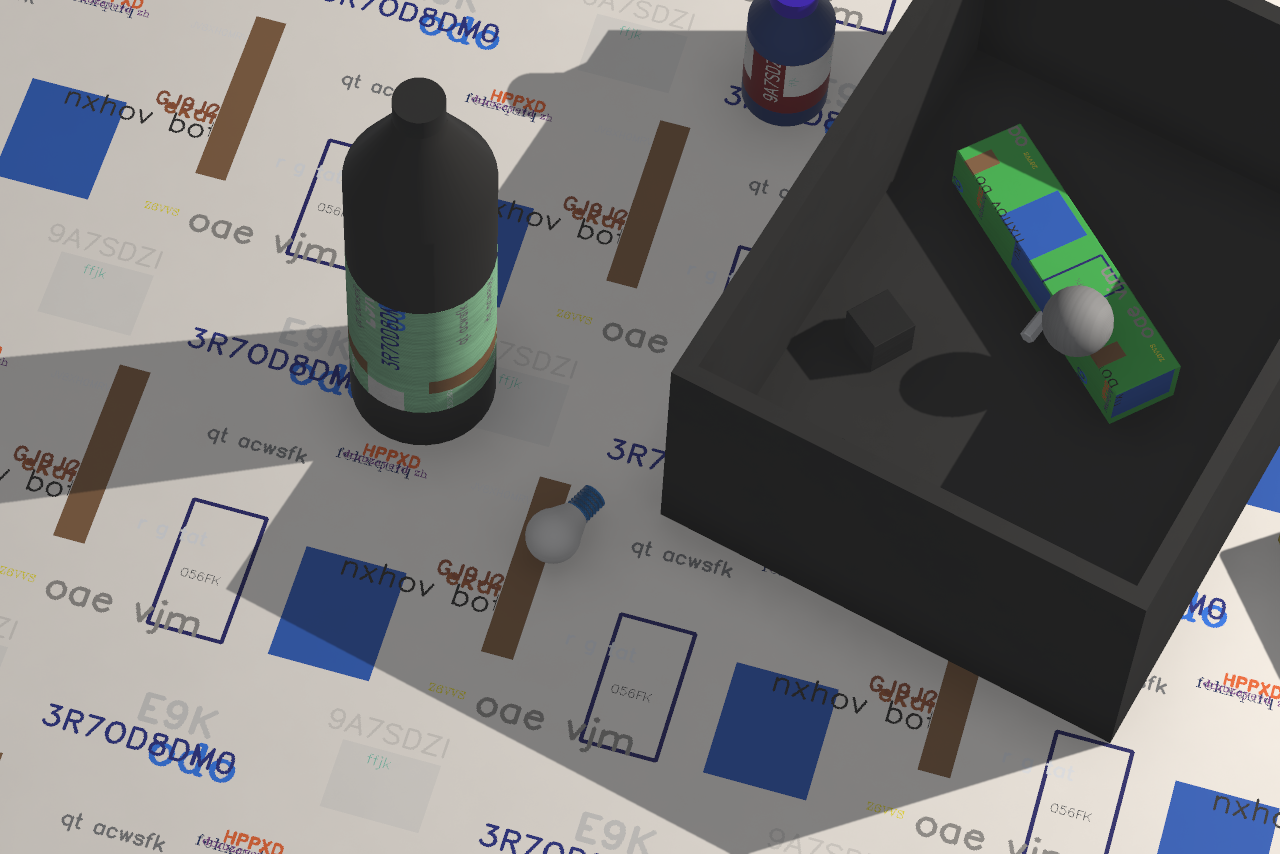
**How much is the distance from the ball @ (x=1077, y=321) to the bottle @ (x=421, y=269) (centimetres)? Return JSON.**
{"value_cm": 41}

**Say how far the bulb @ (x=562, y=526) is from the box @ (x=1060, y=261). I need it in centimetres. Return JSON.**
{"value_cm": 35}

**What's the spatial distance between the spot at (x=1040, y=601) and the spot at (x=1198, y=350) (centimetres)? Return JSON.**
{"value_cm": 29}

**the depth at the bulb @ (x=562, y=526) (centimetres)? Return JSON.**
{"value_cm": 282}

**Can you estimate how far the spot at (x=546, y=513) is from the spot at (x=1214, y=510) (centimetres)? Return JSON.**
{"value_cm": 39}

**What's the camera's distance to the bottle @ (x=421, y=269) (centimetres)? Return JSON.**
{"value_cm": 270}

